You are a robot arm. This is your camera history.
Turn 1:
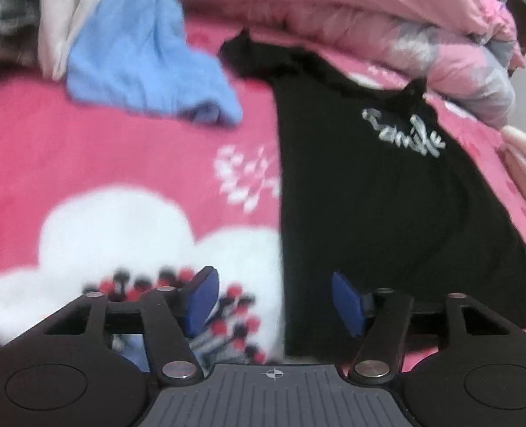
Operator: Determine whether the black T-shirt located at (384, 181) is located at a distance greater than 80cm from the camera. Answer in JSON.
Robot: {"answer": false}
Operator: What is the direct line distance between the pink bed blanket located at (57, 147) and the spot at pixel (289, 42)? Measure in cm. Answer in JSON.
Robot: {"answer_cm": 53.0}
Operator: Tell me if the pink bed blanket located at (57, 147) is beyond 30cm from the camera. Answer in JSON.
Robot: {"answer": false}
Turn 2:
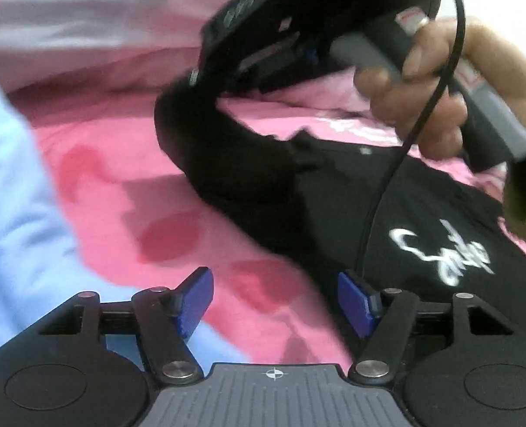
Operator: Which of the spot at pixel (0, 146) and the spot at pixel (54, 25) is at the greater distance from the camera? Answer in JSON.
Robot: {"answer": "spot at pixel (54, 25)"}
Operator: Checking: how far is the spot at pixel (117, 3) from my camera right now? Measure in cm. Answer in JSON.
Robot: {"answer_cm": 21.2}
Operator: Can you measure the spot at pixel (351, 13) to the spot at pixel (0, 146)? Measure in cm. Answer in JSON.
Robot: {"answer_cm": 16.4}
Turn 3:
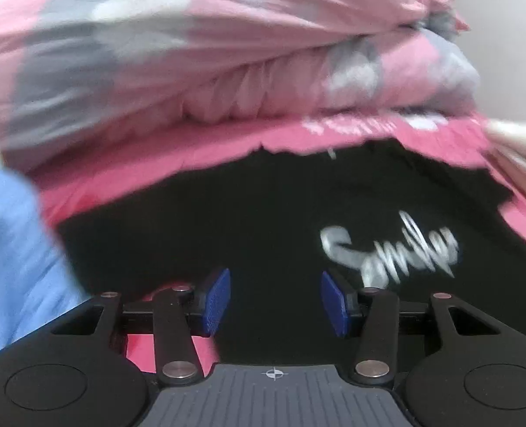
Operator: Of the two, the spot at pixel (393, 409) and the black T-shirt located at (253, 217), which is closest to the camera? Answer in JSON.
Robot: {"answer": "spot at pixel (393, 409)"}
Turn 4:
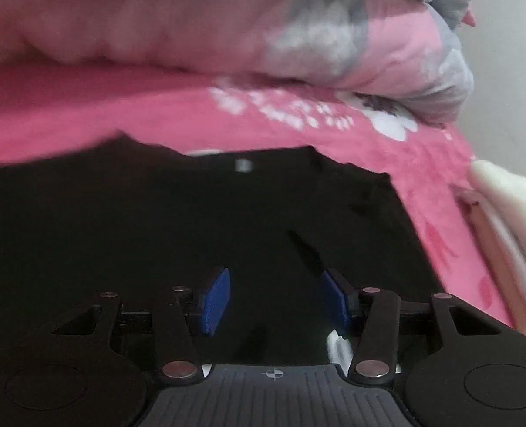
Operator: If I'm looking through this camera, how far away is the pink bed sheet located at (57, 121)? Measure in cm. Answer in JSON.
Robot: {"answer_cm": 24.2}
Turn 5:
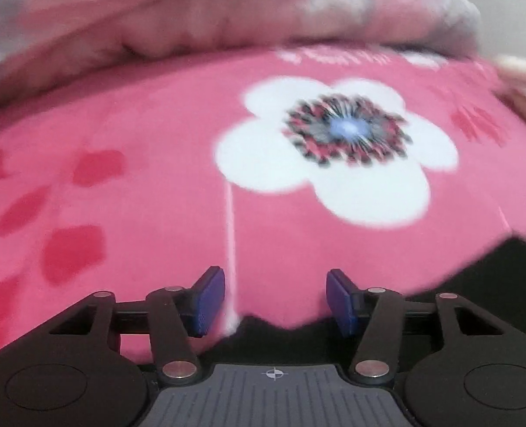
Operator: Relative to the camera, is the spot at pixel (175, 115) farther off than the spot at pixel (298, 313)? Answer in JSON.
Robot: {"answer": true}
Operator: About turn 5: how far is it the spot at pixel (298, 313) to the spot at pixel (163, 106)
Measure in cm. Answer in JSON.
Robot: {"answer_cm": 24.7}
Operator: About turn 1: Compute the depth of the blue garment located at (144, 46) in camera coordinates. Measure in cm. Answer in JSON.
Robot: {"answer_cm": 33.5}
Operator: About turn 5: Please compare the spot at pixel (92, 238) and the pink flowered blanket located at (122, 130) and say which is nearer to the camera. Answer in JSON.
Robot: {"answer": "spot at pixel (92, 238)"}
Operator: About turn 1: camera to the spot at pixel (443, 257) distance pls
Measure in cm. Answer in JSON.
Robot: {"answer_cm": 29.0}
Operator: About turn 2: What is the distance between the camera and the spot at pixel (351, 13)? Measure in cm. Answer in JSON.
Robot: {"answer_cm": 12.5}
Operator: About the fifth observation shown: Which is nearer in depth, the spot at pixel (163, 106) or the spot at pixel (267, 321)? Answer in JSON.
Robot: {"answer": "spot at pixel (267, 321)"}
